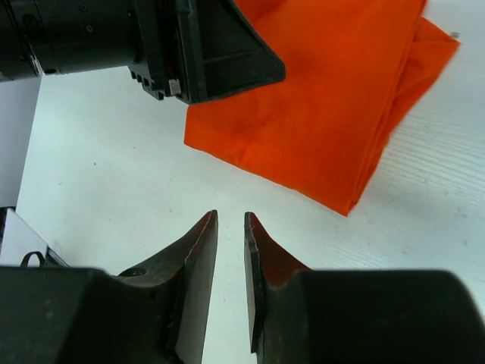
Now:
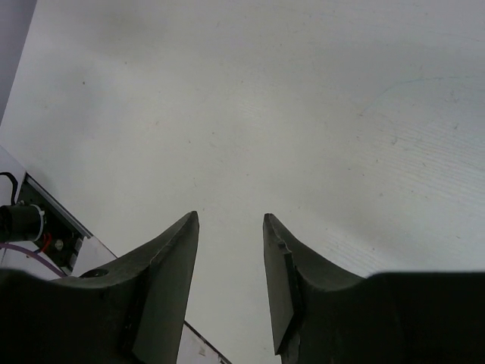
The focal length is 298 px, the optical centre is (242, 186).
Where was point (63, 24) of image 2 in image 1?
[69, 104]
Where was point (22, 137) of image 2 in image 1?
[40, 212]
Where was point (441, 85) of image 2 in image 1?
[445, 198]
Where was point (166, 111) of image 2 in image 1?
[178, 200]
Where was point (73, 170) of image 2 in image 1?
[93, 248]
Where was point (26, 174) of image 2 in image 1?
[48, 248]
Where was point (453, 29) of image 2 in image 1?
[452, 144]
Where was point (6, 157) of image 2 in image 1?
[27, 230]
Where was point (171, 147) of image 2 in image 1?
hidden
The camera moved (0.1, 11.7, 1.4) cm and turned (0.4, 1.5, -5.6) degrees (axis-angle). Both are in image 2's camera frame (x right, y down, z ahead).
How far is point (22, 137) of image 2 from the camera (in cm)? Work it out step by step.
Same point in image 1: (40, 212)
Lens distortion: small
Without the rotation = (40, 212) rotated by (-0.4, -1.5, 5.6) degrees = (27, 194)
Shift in y = 194 - 137 = 57 px
Pixels from centre = 194 - 186 = 8 px
Depth = (focal length * move down - pixels from centre * move ahead) / shift = (298 * 11.7 - 8 * 1.4) / 57 = (3486.6 - 11.2) / 57 = 3475.4 / 57 = 61.0 cm
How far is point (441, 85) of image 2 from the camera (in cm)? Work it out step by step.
Same point in image 1: (445, 198)
Lens distortion: small
Without the rotation = (445, 198) rotated by (-0.4, -1.5, 5.6) degrees = (432, 219)
Shift in y = 219 - 85 = 134 px
Pixels from centre = 219 - 186 = 33 px
Depth = (focal length * move down - pixels from centre * move ahead) / shift = (298 * 11.7 - 33 * 1.4) / 134 = (3486.6 - 46.2) / 134 = 3440.4 / 134 = 25.7 cm
